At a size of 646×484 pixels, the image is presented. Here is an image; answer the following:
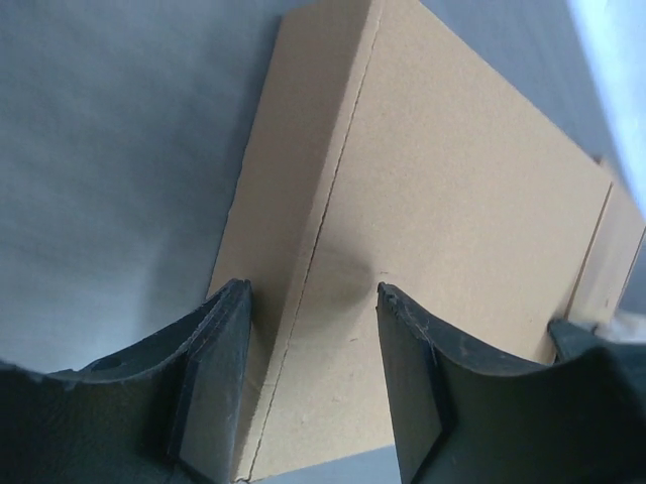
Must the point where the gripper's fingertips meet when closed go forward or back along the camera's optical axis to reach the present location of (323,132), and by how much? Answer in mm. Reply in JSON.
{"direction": "back", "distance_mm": 18}

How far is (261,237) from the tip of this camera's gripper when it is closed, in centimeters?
2.9

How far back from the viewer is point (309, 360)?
145mm

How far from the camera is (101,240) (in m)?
0.15

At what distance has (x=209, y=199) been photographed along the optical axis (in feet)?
0.56

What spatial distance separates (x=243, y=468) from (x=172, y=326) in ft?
0.23

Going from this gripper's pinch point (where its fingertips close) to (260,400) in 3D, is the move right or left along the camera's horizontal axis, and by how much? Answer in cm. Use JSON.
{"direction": "left", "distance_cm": 1.8}

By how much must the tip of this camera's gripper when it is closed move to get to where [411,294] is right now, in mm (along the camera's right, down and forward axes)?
(42, 4, 25)

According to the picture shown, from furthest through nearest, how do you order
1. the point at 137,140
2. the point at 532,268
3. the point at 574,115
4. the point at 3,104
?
the point at 574,115 > the point at 532,268 > the point at 137,140 > the point at 3,104

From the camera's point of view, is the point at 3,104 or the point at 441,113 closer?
the point at 3,104

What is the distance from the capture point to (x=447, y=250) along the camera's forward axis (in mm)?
182

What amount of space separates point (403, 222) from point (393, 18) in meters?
0.07

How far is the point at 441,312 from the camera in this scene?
194 mm

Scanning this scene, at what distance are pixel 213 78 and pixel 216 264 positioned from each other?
7.9 cm

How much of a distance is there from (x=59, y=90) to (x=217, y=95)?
0.06 metres

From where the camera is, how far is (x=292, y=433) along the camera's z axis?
148 millimetres

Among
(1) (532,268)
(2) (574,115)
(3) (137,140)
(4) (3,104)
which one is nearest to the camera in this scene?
(4) (3,104)

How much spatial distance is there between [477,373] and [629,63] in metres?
0.46

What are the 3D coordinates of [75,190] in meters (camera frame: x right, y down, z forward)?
(-0.089, -0.019, 0.141)

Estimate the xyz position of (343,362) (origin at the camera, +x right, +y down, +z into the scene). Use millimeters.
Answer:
(8, 47, 156)

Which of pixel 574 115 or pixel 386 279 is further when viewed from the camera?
pixel 574 115

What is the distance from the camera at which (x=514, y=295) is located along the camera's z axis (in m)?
0.24

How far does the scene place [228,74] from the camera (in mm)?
164

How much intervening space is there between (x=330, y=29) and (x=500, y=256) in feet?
0.48

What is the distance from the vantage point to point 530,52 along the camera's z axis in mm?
293

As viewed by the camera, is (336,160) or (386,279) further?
(386,279)

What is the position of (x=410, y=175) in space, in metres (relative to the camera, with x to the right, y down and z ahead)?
(0.033, -0.026, 0.153)
